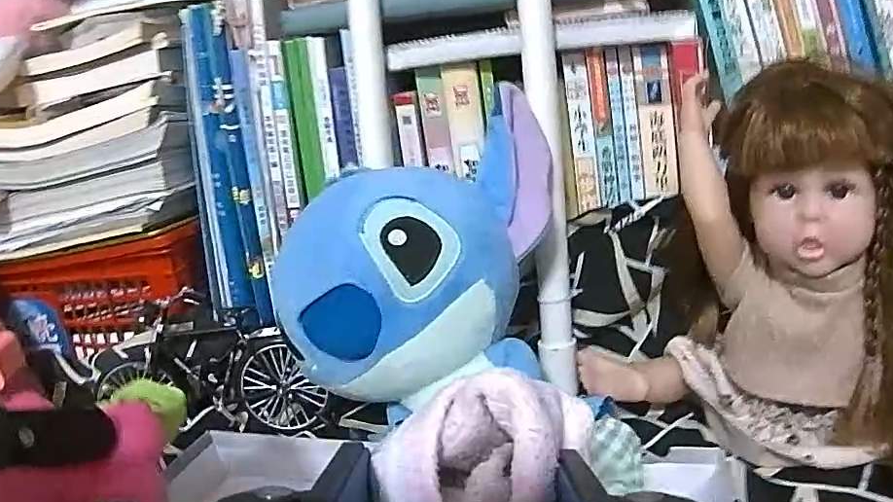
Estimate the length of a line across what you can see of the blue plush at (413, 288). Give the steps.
Actual span ≈ 15.8 cm
Opposite edges: (296, 354), (549, 213)
Span in pixels = √((549 − 296)² + (354 − 213)²) = 290 px
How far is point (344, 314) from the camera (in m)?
0.36
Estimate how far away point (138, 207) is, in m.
0.46
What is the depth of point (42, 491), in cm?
20.7
